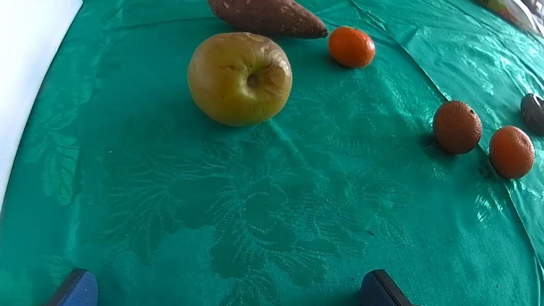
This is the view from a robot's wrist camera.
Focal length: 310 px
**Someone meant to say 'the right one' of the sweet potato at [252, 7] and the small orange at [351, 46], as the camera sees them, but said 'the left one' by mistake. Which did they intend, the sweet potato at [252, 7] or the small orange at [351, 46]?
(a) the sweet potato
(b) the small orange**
b

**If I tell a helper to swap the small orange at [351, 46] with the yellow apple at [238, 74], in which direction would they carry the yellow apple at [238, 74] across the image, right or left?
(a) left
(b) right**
b

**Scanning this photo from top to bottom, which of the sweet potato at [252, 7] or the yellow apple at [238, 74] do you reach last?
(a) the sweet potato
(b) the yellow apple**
b

